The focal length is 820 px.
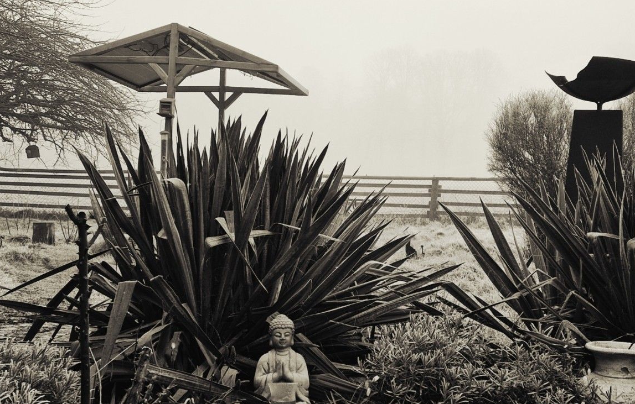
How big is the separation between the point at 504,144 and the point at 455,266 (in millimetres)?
12827

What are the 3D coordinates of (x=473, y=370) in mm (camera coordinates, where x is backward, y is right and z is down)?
(-3367, 635, 686)

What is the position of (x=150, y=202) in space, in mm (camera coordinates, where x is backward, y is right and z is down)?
(-3819, -785, 0)

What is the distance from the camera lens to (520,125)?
16.1 meters

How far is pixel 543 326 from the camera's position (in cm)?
416

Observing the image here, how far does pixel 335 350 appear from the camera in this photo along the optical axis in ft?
13.3

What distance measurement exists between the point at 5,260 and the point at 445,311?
766 cm

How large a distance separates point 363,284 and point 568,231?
3.38ft

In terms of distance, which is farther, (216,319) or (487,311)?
(487,311)

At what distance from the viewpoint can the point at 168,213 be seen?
349cm

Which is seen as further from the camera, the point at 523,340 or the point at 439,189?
the point at 439,189

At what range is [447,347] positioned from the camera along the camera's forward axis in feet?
11.2

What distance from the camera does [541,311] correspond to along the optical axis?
4259 mm

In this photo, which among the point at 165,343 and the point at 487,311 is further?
the point at 487,311

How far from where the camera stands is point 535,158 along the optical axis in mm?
16080

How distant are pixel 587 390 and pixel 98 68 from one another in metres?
8.62

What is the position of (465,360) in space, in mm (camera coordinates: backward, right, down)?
(-3508, 627, 675)

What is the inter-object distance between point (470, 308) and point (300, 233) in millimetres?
1036

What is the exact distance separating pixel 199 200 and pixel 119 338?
714mm

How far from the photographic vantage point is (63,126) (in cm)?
1480

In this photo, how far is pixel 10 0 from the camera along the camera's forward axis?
1428 centimetres

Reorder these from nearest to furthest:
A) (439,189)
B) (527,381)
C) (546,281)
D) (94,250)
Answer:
1. (527,381)
2. (546,281)
3. (94,250)
4. (439,189)

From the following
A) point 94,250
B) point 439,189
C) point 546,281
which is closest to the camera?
point 546,281
